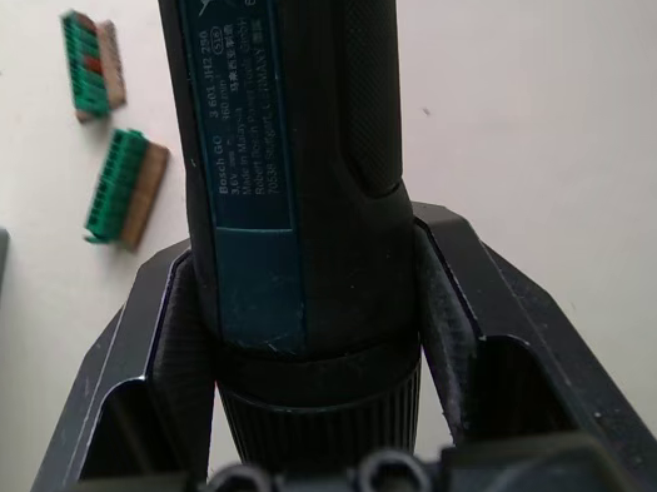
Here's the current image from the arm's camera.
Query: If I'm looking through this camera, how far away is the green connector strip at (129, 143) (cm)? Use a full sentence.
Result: The range from the camera to the green connector strip at (129, 143) is 18.4 centimeters.
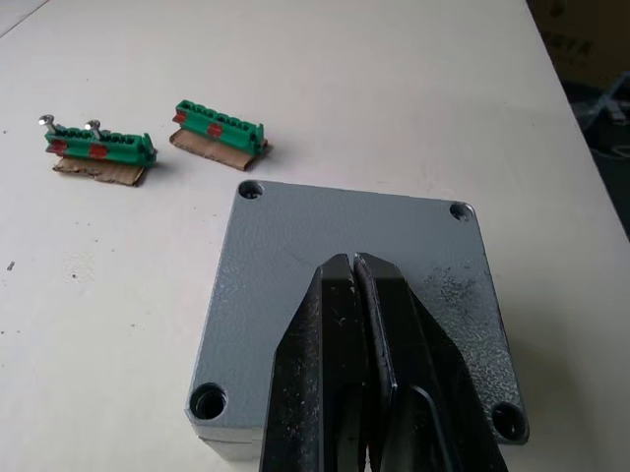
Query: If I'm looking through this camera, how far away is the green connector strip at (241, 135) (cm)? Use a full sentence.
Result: The range from the camera to the green connector strip at (241, 135) is 20.3 centimeters.
